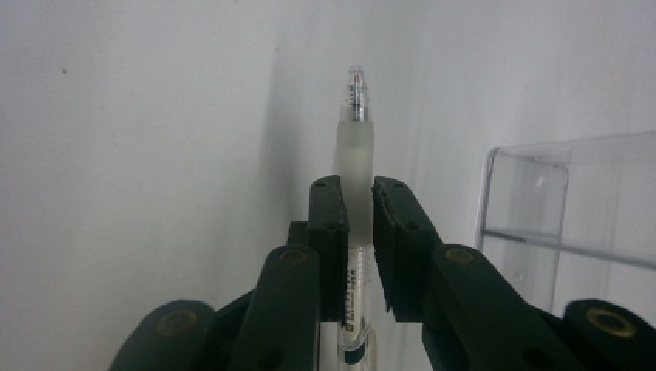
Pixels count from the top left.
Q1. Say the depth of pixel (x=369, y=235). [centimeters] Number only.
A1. 9.7

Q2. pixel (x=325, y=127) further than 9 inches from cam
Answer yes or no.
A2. No

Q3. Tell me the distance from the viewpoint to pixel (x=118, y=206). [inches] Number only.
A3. 4.4

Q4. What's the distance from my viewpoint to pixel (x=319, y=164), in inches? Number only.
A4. 5.3

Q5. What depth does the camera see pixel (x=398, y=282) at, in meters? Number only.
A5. 0.078

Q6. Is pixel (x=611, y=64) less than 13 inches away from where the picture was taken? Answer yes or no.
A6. Yes

